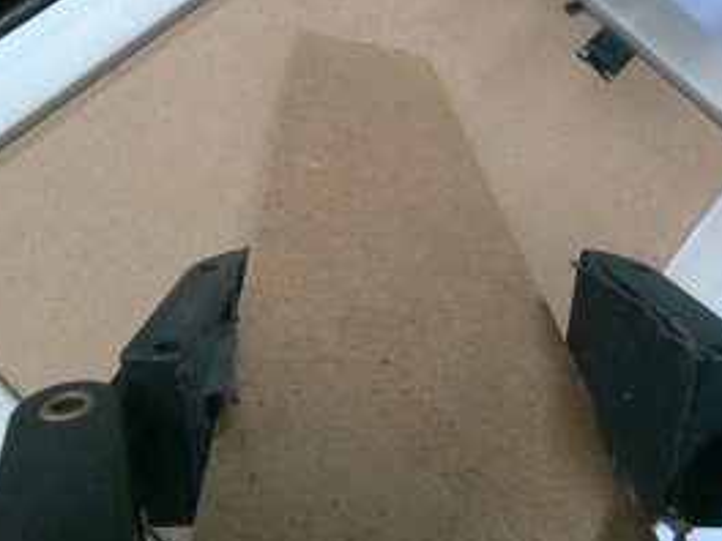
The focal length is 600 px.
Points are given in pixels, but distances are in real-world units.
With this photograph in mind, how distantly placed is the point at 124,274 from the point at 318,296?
67 mm

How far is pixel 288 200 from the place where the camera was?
4.41 inches

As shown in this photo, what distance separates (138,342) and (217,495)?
2.1 centimetres

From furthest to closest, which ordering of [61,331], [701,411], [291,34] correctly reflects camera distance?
[291,34]
[61,331]
[701,411]

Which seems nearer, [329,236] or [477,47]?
[329,236]

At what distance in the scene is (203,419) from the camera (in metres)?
0.075

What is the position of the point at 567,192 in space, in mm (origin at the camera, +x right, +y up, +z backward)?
(61, 23, -174)

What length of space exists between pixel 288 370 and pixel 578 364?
4.5 centimetres

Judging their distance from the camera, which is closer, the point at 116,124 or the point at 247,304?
the point at 247,304

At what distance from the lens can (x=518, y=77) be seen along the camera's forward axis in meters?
0.186

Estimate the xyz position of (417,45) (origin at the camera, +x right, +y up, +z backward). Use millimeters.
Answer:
(17, 70, -184)

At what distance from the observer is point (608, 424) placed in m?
0.084

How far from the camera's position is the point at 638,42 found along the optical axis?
19.7cm

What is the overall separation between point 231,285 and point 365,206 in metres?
0.036

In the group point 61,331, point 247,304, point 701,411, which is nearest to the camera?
point 701,411

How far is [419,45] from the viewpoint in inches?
7.25

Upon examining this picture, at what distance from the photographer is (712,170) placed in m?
0.191

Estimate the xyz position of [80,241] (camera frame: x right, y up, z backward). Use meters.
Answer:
(-0.066, 0.007, -0.140)

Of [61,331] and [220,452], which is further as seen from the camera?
[61,331]

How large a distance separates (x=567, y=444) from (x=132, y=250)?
107mm

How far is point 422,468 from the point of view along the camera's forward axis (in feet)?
0.238

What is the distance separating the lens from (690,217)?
0.181 metres

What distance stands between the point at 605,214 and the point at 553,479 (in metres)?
0.119
